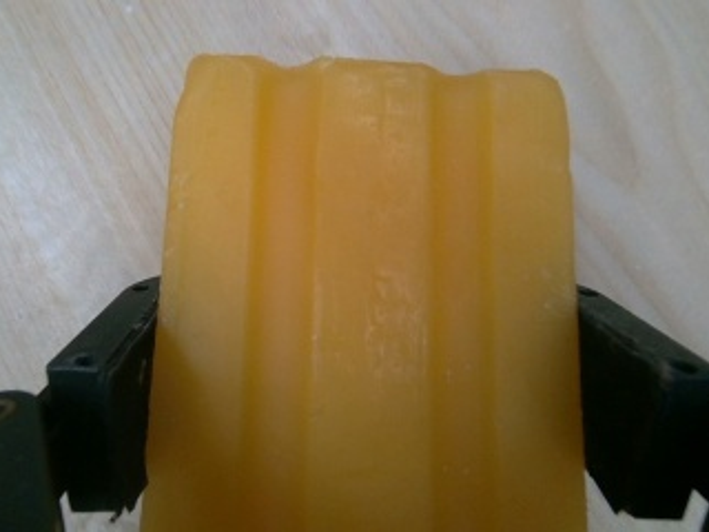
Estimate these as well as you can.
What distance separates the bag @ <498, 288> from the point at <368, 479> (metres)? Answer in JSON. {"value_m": null}
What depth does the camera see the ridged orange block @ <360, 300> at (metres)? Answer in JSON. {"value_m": 0.078}
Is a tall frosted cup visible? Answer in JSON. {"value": false}
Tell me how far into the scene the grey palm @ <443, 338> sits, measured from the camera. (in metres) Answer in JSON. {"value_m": null}
